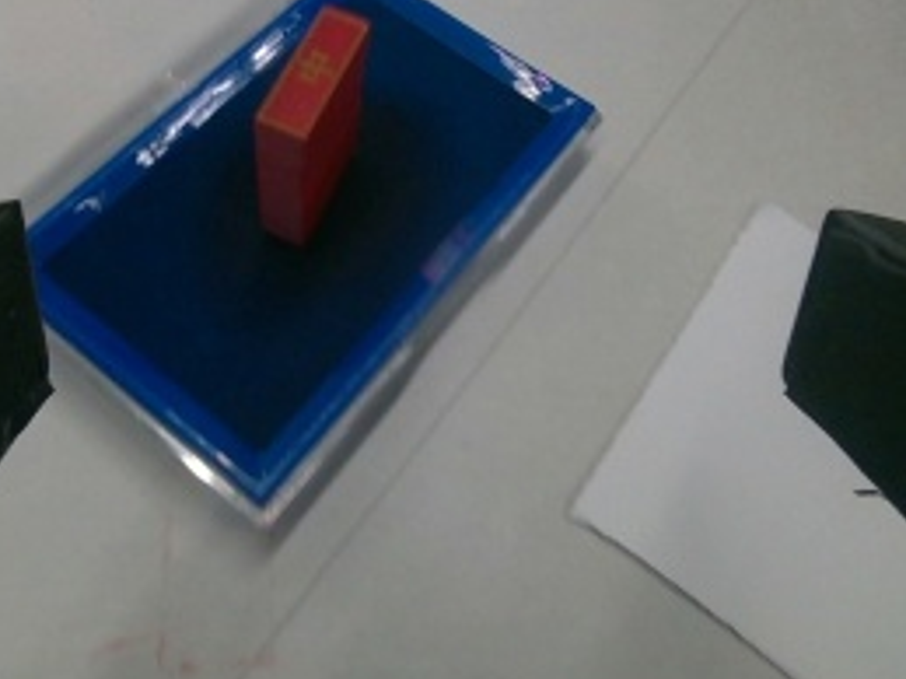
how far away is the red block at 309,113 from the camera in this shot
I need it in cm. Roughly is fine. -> Roughly 15 cm.
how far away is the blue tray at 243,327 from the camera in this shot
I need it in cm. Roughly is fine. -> Roughly 17 cm.
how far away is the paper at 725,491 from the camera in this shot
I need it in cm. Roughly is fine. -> Roughly 18 cm.
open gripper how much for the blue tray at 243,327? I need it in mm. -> Probably around 81 mm.
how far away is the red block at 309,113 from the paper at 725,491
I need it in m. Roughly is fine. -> Roughly 0.13 m in a straight line.
